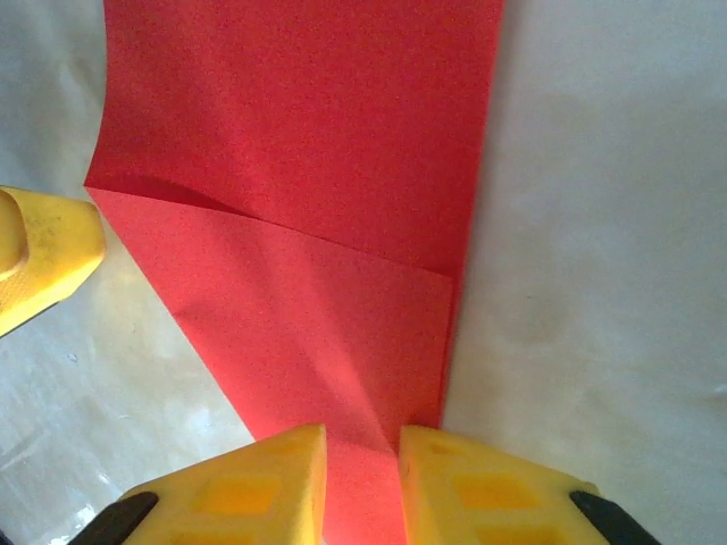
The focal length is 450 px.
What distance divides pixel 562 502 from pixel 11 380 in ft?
0.792

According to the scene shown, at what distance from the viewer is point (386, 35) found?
0.072 meters

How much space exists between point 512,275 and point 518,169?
17mm

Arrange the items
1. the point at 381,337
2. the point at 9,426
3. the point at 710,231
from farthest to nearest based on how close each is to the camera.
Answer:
the point at 9,426 → the point at 381,337 → the point at 710,231

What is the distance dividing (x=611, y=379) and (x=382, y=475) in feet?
0.174

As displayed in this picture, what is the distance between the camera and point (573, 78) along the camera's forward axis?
0.061m

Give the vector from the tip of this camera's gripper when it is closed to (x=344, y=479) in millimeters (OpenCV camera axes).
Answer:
(-5, 12, 11)

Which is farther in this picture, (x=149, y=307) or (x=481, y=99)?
(x=149, y=307)

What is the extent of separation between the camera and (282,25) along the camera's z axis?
8.1 cm

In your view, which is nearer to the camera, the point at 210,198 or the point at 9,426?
the point at 210,198

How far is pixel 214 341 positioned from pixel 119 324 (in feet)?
0.160

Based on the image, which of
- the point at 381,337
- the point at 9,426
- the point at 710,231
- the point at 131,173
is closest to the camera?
the point at 710,231

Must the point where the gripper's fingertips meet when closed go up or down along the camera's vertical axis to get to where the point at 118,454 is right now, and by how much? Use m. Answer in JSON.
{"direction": "down", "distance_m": 0.032}

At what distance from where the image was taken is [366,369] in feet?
0.303

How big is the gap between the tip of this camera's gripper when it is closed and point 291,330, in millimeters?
29

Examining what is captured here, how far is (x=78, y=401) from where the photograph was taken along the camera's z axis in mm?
174

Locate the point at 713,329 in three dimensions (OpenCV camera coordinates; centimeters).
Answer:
(4.8, 0.7, 6.0)

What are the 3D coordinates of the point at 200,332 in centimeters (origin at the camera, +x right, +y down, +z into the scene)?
(-4.2, 1.4, 11.5)

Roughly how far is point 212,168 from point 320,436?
0.201 ft

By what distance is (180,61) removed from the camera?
0.315ft

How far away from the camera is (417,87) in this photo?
7.2 centimetres

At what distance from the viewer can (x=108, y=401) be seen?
16.0 centimetres

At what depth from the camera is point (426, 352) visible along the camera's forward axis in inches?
3.33

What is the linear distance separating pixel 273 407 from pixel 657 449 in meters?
0.079

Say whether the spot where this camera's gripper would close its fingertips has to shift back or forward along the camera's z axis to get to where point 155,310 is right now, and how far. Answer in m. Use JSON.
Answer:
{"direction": "forward", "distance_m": 0.036}

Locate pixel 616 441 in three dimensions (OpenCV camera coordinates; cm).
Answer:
(4.1, 2.6, 7.1)

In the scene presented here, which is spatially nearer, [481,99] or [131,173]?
[481,99]
